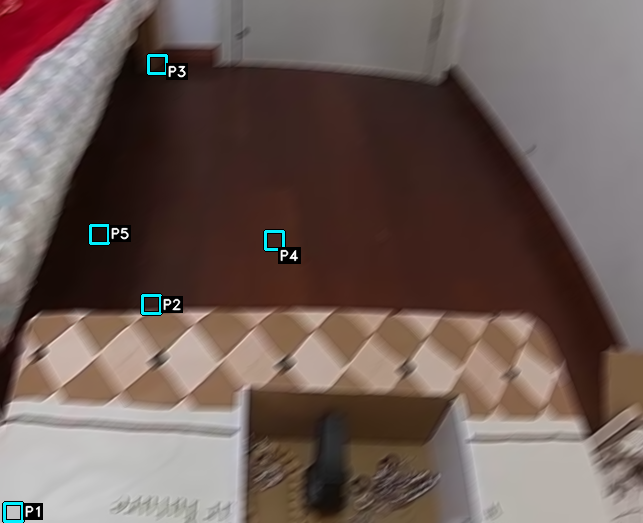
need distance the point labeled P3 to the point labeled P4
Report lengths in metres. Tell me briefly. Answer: About 1.16 m.
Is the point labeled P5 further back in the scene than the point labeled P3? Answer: no
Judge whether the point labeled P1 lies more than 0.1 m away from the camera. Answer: yes
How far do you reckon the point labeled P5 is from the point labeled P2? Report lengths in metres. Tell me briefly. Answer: 0.28 m or so.
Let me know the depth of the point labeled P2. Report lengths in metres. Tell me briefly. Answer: Depth: 1.16 m.
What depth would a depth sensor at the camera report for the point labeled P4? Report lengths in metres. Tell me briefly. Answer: Close to 1.37 m.
